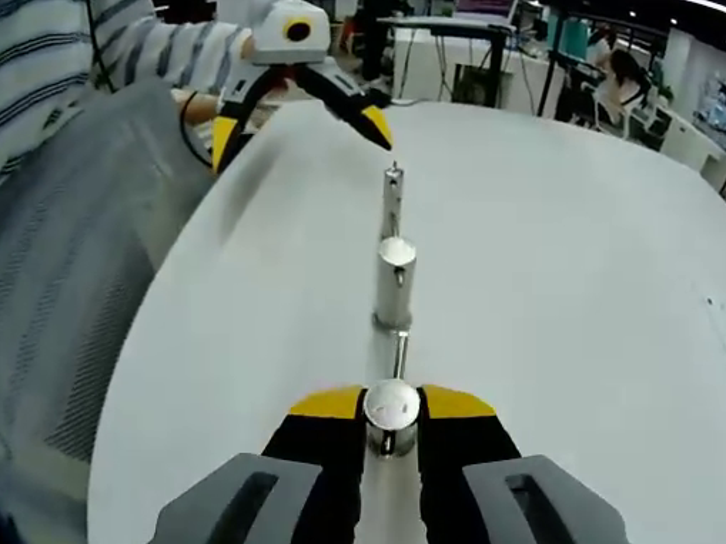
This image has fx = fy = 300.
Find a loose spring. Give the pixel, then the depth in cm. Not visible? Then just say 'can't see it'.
can't see it
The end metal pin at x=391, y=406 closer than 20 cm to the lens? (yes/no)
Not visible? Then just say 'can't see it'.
yes
